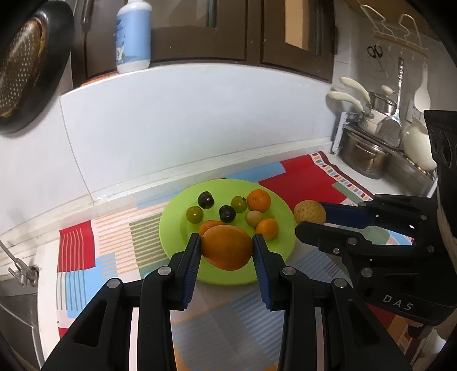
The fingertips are 4 inches off the counter.
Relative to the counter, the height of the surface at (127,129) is 6 inches.
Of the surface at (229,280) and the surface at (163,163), the surface at (163,163) is higher.
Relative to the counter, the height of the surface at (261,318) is 0 inches.
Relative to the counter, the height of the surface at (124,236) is 0 inches.
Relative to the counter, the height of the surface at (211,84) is 8 inches.
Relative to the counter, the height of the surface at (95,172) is 4 inches.
